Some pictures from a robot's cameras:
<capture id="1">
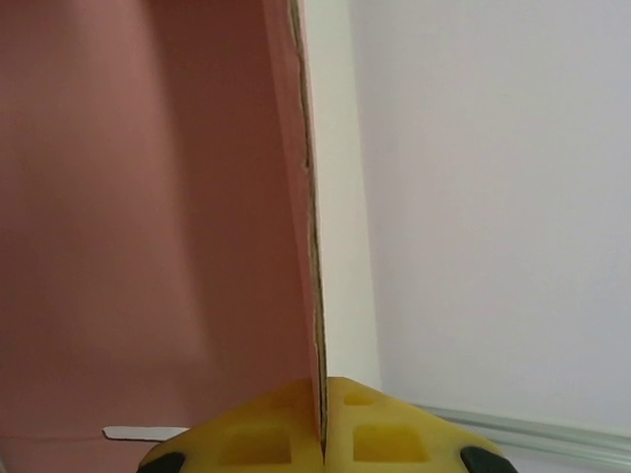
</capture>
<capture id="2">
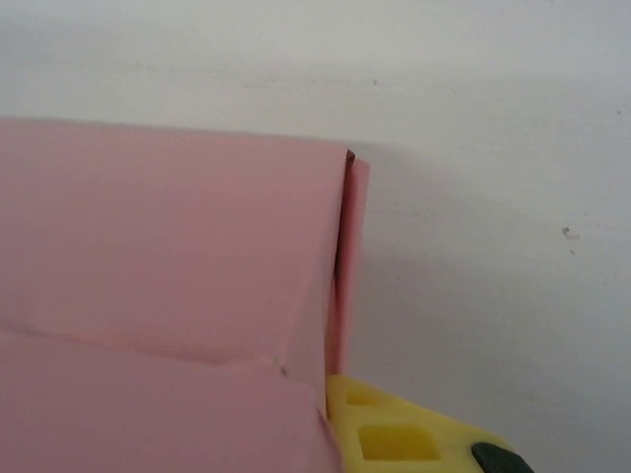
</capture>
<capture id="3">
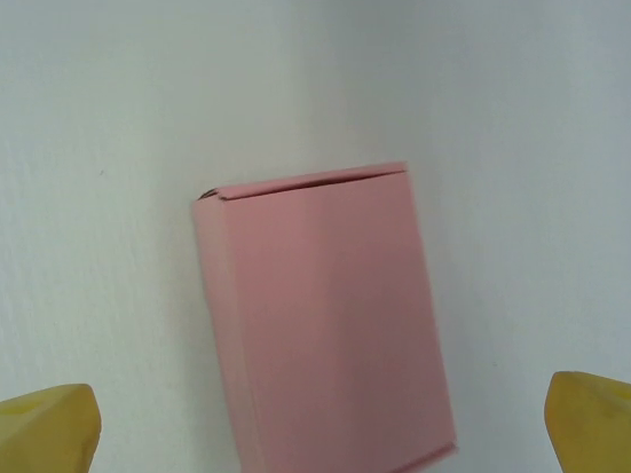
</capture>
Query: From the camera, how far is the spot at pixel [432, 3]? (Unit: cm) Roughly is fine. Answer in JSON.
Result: {"result_cm": 30}
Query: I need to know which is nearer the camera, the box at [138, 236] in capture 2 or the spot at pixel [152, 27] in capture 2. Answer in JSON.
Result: {"result": "box at [138, 236] in capture 2"}
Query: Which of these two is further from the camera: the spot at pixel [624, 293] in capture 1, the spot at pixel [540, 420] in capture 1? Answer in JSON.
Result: {"result": "spot at pixel [540, 420] in capture 1"}
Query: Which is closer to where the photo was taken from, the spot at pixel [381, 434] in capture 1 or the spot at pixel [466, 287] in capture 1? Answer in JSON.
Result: {"result": "spot at pixel [381, 434] in capture 1"}
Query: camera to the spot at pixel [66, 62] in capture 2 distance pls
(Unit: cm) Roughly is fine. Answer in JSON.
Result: {"result_cm": 20}
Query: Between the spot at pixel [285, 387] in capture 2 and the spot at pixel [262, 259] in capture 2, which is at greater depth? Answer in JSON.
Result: {"result": "spot at pixel [262, 259] in capture 2"}
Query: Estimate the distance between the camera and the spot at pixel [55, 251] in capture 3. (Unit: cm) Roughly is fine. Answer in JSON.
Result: {"result_cm": 19}
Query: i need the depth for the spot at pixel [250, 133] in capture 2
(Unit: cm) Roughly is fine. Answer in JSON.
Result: {"result_cm": 18}
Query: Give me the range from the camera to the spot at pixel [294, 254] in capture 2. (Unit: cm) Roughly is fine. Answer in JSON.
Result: {"result_cm": 15}
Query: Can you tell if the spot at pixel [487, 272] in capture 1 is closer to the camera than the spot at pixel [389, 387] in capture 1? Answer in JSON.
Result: {"result": true}
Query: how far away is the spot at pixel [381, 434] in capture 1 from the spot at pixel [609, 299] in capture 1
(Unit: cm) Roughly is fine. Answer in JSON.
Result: {"result_cm": 56}
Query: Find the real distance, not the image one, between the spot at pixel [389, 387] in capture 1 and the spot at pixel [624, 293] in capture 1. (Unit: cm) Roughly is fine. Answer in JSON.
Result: {"result_cm": 35}
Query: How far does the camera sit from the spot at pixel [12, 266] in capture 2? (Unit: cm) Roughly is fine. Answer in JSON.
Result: {"result_cm": 15}
